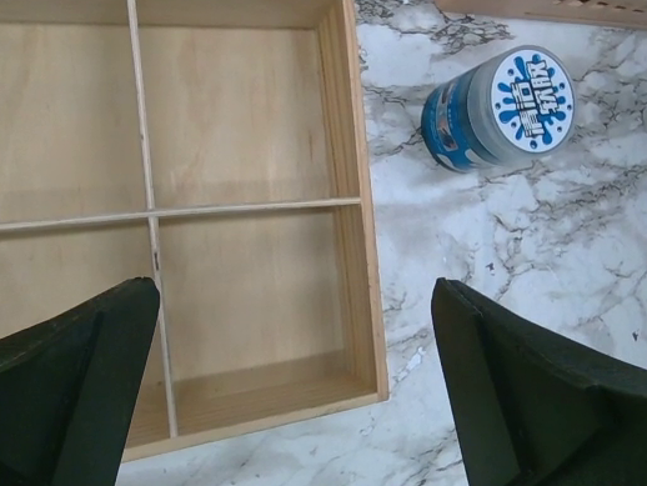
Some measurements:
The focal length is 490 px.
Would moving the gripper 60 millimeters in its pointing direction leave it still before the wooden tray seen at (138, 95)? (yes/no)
yes

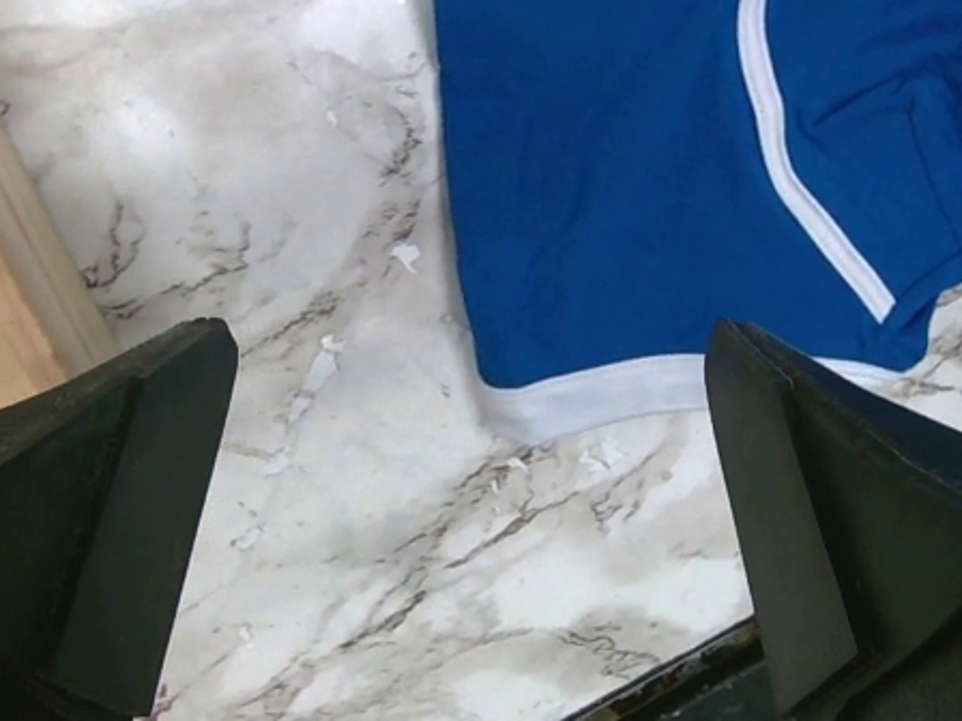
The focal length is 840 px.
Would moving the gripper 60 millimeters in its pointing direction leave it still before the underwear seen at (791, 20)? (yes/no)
yes

